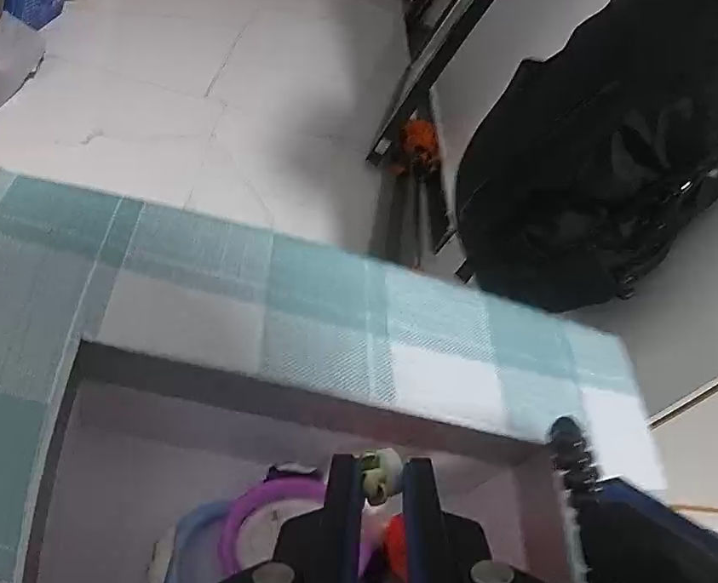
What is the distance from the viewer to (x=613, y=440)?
30.8 cm

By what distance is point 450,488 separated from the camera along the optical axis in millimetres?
223

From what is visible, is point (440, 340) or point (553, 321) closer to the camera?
point (440, 340)

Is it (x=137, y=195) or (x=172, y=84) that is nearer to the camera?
(x=137, y=195)

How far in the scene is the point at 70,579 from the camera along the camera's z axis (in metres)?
0.140

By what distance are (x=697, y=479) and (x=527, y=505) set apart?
0.652 metres

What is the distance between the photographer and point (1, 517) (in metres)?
0.140

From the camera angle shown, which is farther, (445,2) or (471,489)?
(445,2)

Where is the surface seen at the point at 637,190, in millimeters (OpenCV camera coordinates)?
(250, -98, 423)

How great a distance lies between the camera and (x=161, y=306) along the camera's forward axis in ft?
0.746

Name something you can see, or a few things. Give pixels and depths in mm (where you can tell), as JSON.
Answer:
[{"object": "grey open box", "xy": [294, 402], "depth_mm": 167}, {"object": "purple ring", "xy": [254, 503]}, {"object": "teal checked tablecloth", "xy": [4, 312], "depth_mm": 186}, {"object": "black bag", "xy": [626, 142], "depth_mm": 408}]

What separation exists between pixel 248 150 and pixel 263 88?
258 millimetres

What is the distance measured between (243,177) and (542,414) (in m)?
0.779

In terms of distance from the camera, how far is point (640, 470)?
0.302 m

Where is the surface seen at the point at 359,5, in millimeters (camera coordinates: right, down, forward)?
(-8, -1111, 1816)

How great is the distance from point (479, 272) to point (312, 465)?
1.381 ft

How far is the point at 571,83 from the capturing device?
478mm

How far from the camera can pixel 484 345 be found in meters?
0.308
